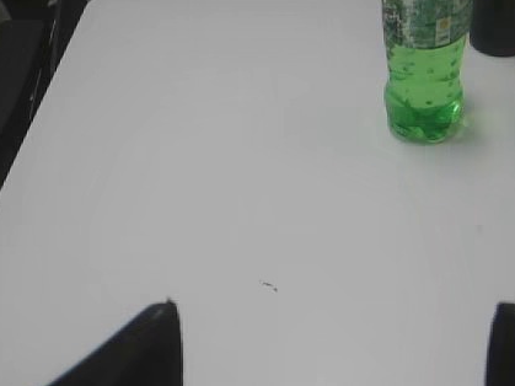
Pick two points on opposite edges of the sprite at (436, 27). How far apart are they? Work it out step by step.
Physical size: about 5.9 cm
Endpoints: (384, 27), (468, 27)
Size in pixels = 468 - 384 = 84 px
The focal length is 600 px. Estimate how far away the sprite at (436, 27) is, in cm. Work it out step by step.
Depth = focal length * physical size / size in pixels = 600 * 5.9 / 84 = 42.1 cm
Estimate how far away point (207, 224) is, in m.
0.450
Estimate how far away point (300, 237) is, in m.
0.436
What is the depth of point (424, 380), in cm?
35.7
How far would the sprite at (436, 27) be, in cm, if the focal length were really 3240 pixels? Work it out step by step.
Depth = focal length * physical size / size in pixels = 3240 * 5.9 / 84 = 227.6 cm
